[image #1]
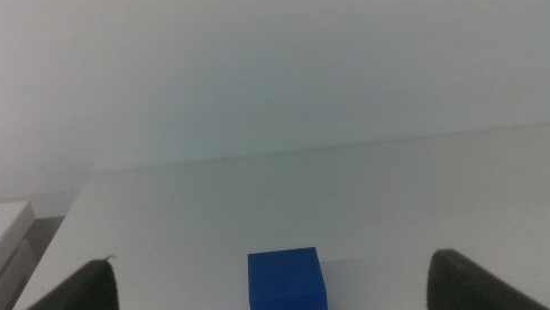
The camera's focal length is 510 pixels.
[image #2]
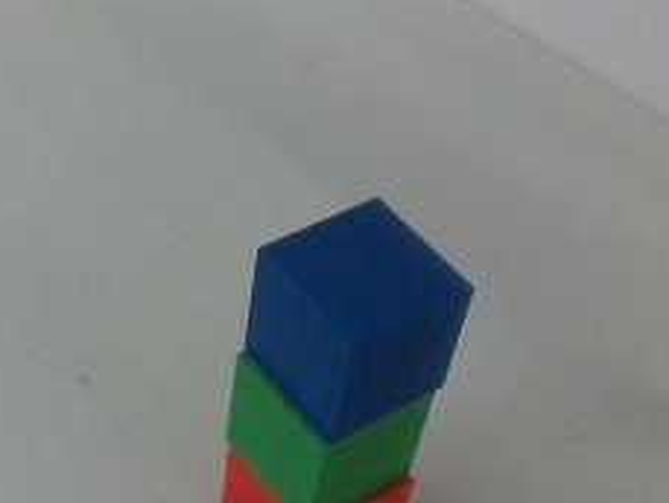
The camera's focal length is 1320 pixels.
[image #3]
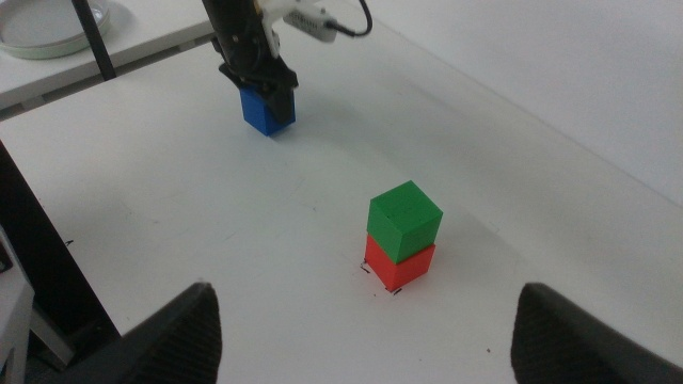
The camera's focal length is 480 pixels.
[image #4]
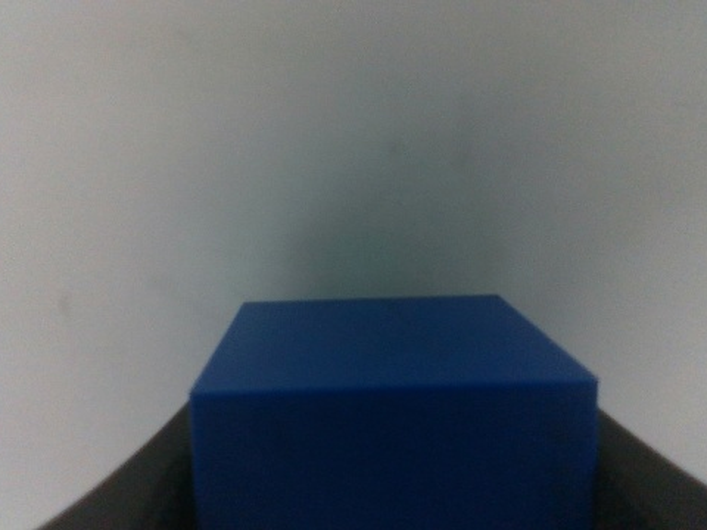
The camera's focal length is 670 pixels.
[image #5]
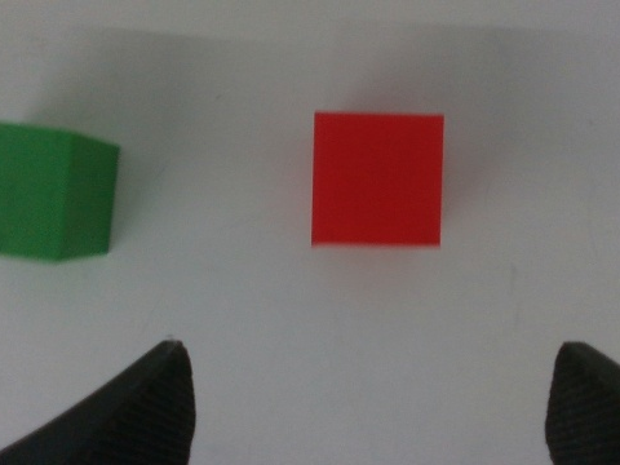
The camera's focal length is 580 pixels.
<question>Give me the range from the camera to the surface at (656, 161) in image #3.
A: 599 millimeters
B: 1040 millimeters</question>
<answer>A</answer>
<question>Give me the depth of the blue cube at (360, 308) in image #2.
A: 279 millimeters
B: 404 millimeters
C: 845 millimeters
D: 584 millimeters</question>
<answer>B</answer>
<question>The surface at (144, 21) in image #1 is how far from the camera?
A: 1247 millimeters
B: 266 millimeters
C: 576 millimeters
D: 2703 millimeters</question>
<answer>C</answer>
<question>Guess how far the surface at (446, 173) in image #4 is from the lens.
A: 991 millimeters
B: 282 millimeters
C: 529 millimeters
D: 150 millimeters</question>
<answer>D</answer>
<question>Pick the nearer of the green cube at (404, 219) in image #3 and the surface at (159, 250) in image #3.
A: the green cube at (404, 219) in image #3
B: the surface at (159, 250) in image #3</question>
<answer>A</answer>
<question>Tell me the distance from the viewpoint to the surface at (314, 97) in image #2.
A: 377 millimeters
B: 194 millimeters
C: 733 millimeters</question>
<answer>C</answer>
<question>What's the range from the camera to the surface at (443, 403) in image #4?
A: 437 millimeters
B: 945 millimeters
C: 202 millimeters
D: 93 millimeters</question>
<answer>D</answer>
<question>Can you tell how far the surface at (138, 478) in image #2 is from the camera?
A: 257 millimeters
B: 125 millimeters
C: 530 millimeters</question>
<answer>C</answer>
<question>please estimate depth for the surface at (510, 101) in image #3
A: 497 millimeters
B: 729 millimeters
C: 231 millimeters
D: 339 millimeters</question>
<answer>B</answer>
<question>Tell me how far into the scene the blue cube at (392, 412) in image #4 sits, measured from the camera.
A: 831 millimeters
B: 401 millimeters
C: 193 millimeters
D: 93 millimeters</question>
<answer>D</answer>
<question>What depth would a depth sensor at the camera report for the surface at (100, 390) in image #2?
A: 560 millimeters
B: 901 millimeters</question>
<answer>A</answer>
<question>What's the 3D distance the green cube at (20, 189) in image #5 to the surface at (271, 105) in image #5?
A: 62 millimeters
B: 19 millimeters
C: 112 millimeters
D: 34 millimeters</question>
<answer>C</answer>
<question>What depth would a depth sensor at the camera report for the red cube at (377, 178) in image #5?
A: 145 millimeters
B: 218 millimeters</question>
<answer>B</answer>
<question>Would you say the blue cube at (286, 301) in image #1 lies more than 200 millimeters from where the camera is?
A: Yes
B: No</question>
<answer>A</answer>
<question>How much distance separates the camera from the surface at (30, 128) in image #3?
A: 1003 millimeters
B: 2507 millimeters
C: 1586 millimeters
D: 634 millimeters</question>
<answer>D</answer>
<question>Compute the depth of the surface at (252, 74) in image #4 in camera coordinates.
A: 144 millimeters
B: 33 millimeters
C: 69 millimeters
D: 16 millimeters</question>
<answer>A</answer>
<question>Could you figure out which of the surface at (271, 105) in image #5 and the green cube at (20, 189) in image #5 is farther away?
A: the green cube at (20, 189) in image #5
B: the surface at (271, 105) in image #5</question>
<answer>B</answer>
